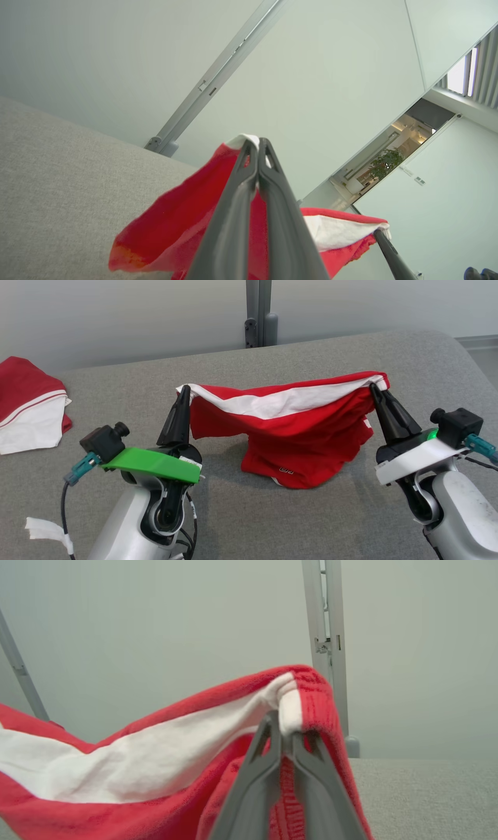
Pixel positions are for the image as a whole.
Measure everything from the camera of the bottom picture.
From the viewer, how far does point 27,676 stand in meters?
1.05

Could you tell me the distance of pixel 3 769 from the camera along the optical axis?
18.0cm

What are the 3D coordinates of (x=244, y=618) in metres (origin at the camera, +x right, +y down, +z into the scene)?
(-0.010, -0.192, 0.692)

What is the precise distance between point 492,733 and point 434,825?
44.7 cm

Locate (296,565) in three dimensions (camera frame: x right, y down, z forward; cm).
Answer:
(10.1, -28.3, 60.4)

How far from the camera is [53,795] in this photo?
17.2cm

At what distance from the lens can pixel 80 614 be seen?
865mm

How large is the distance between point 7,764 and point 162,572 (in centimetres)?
64.6

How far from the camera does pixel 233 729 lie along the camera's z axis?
12.0cm

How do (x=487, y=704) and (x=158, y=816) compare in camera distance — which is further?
(x=487, y=704)

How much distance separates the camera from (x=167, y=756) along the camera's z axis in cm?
14.2

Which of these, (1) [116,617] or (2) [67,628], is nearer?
(1) [116,617]

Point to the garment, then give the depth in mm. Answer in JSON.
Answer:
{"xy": [103, 804], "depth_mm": 161}

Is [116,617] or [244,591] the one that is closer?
[244,591]

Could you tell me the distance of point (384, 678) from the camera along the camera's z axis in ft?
2.09

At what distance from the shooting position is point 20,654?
1.03m

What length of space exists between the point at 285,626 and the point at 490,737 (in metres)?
0.52

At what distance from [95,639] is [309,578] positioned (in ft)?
2.08
